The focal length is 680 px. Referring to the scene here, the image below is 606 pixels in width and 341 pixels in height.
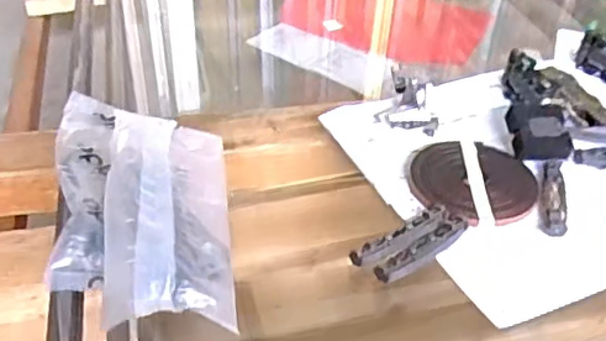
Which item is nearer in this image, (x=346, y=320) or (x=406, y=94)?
(x=406, y=94)

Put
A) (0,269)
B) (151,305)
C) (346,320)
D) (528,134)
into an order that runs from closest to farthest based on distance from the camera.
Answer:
(151,305) → (528,134) → (0,269) → (346,320)

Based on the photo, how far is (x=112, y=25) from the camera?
281.6 cm

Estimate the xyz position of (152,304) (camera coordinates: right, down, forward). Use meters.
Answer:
(-0.069, 0.061, 0.316)

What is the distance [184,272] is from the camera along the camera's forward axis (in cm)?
33.3

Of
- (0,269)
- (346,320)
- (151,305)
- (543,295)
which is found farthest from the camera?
(346,320)

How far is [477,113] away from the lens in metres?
0.504

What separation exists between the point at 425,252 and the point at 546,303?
6.8cm

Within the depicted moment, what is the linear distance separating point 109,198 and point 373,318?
0.299 m

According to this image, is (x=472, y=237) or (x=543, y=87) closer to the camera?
(x=472, y=237)

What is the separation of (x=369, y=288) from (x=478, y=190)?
201 mm

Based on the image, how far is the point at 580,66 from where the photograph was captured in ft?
1.816

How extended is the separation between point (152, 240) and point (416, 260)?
141 millimetres

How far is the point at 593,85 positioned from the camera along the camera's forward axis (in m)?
0.541

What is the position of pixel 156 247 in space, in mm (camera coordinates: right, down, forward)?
(-72, 38, 338)

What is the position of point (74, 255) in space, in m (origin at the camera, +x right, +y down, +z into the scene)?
(-0.114, 0.042, 0.344)

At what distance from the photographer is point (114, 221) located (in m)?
0.353

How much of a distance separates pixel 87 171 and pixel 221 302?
115 millimetres

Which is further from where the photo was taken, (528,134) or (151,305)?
(528,134)

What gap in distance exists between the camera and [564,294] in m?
0.362

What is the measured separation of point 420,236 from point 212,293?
0.121m

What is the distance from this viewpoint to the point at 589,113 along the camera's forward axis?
48.2 centimetres

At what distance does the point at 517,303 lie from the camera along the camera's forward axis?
0.354m
